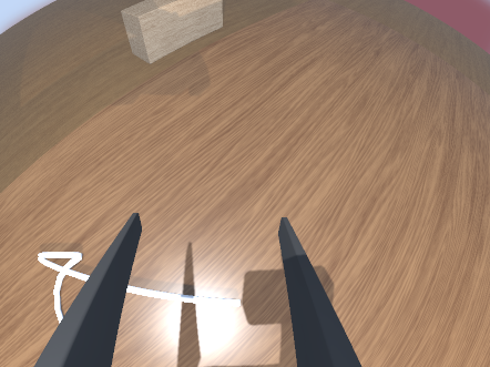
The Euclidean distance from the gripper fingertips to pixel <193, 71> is 276mm.
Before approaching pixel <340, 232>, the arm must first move 114mm right and 76mm down.
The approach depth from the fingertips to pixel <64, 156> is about 145mm.
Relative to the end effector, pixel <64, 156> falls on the left.
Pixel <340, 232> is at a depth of 208mm.
